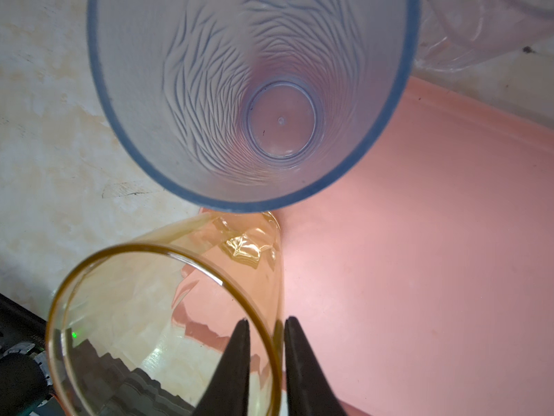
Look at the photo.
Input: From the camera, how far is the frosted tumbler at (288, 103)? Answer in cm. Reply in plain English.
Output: It's about 18.8cm away.
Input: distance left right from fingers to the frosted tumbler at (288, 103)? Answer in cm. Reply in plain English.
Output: 2.0cm right.
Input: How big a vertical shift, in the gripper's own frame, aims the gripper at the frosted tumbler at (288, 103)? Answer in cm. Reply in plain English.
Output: 6.7cm up in the tool frame.
